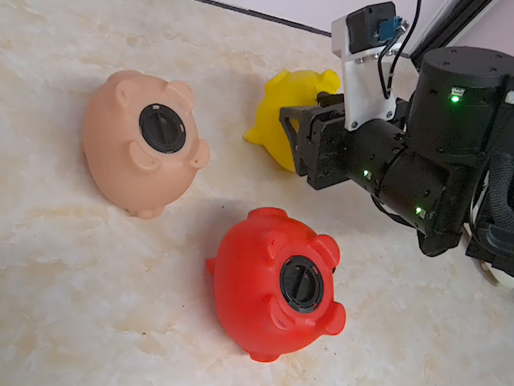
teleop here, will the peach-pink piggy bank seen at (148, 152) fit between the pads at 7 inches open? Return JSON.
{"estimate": true}
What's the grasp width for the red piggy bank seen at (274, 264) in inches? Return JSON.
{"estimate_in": 4.4}
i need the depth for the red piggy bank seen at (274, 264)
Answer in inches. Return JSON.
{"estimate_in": 12.6}
